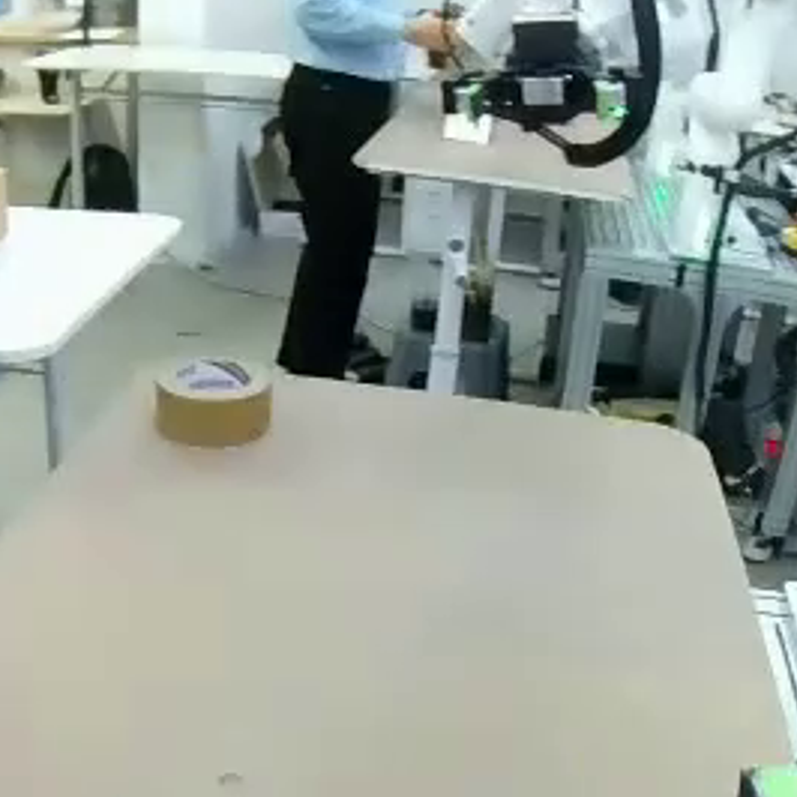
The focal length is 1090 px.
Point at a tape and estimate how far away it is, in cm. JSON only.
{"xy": [211, 399], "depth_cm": 95.7}
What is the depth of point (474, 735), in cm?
67.6
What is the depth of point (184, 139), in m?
3.83
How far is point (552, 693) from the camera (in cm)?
71.7
